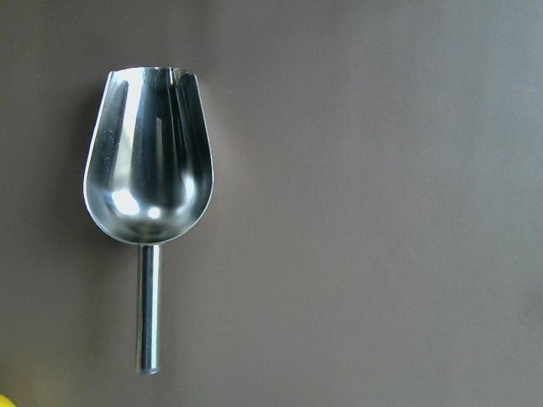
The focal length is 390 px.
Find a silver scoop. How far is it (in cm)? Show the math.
Location: (148, 182)
Edges: (86, 204), (191, 227)
Size in pixels = sqrt((191 - 86)^2 + (227 - 204)^2) = 107 px
Real size: about 7.8 cm
Distance from the camera = focal length * real size / size in pixels = 390 * 7.8 / 107 = 28.4 cm
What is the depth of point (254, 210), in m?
0.337
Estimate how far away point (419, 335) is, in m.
0.345
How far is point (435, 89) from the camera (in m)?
0.331
